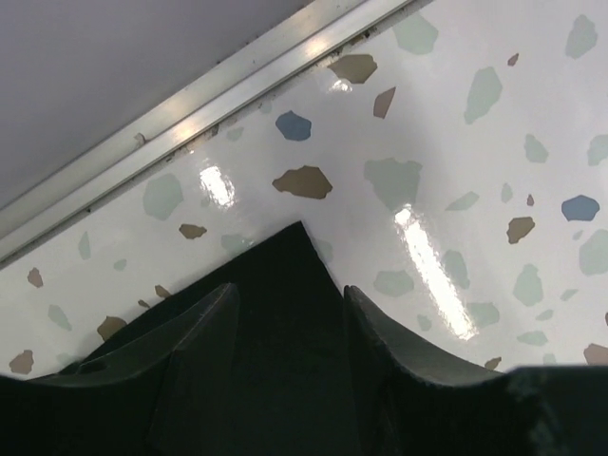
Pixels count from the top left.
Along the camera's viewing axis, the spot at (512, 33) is 15 centimeters out.
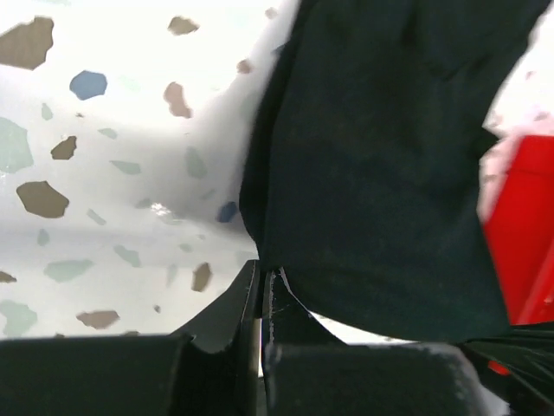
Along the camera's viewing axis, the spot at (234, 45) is 18 centimeters out.
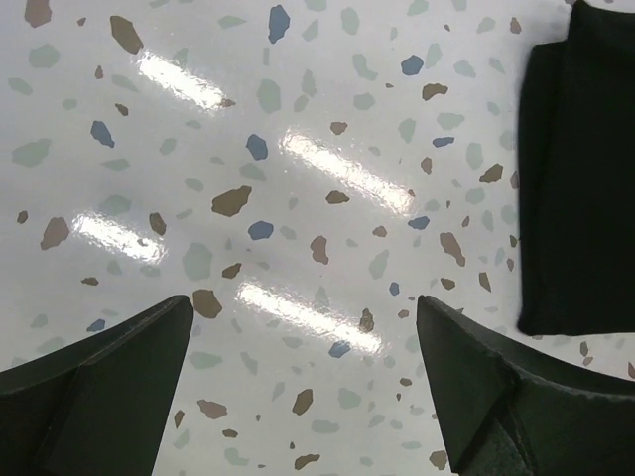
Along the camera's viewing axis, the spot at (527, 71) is 27 centimeters out.
